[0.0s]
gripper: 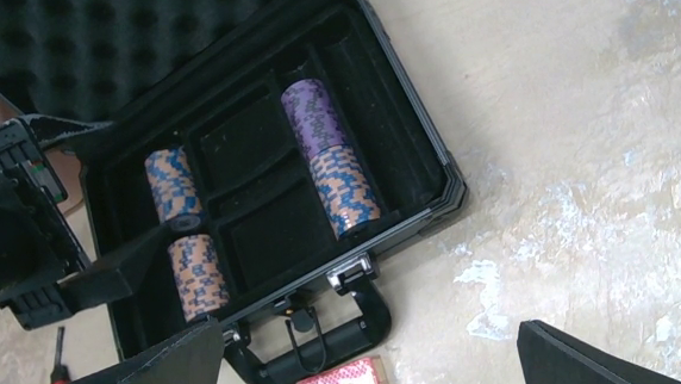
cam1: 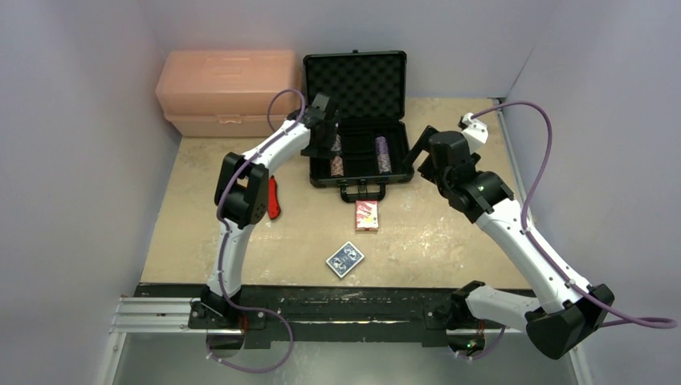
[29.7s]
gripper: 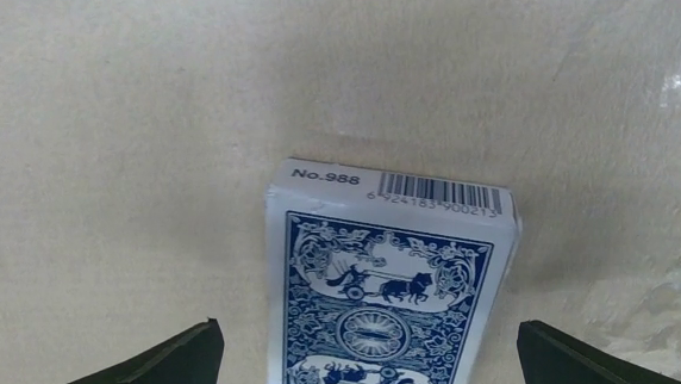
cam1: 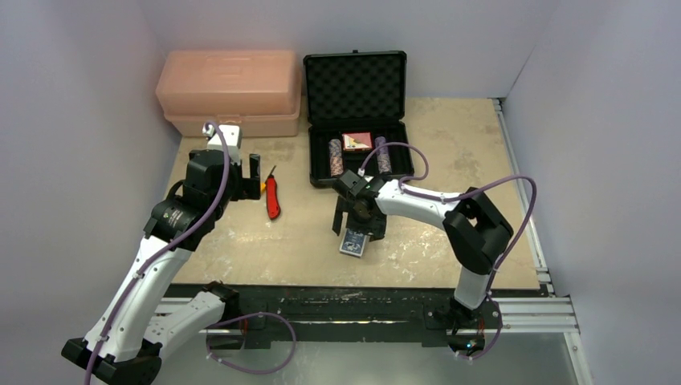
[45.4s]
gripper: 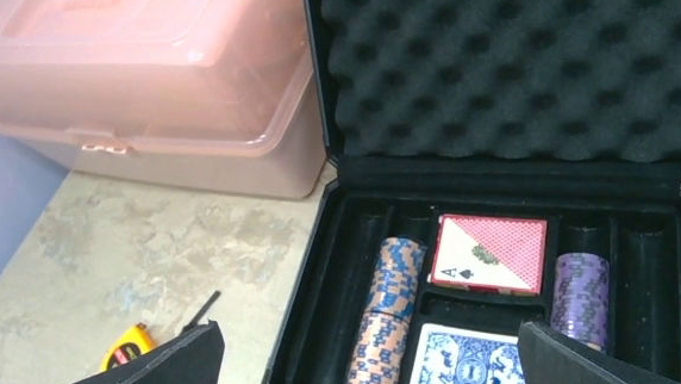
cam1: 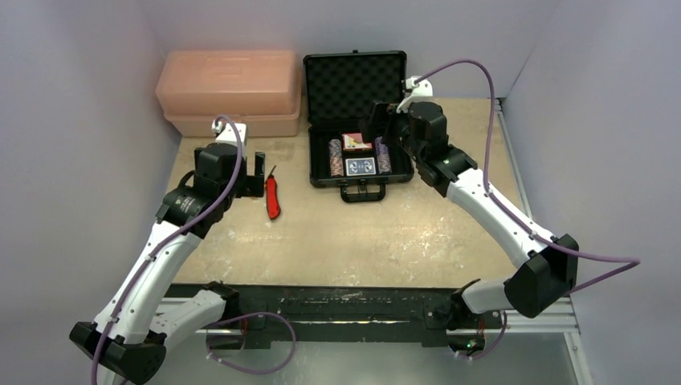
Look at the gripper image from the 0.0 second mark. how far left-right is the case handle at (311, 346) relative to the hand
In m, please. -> 0.048 meters to the left
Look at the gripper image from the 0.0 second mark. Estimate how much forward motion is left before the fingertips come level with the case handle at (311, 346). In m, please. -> 0.139 meters
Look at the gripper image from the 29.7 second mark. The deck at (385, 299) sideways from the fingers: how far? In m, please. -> 0.004 meters to the right
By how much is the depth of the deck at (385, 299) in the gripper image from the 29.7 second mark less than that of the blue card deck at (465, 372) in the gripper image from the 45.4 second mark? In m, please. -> 0.246 meters
